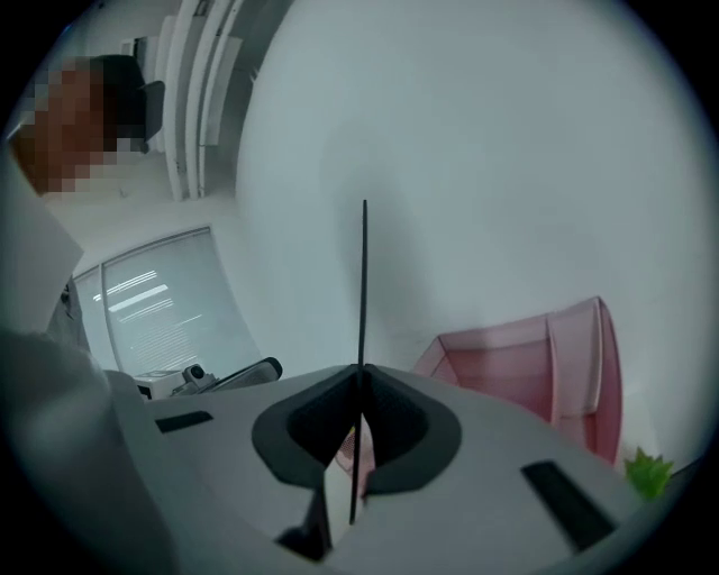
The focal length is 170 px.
* **camera depth of the spot at (x=223, y=334) (m):** 1.029
* **estimated depth of the spot at (x=445, y=204) (m):** 0.255
* **less depth (the spot at (x=254, y=207) vs the spot at (x=387, y=254)):** spot at (x=387, y=254)
* **range the spot at (x=387, y=254) to the spot at (x=354, y=300) (m):** 0.184
* **distance camera to the spot at (x=242, y=263) (m):** 1.217
* **measured depth of the spot at (x=354, y=300) (m):** 0.493
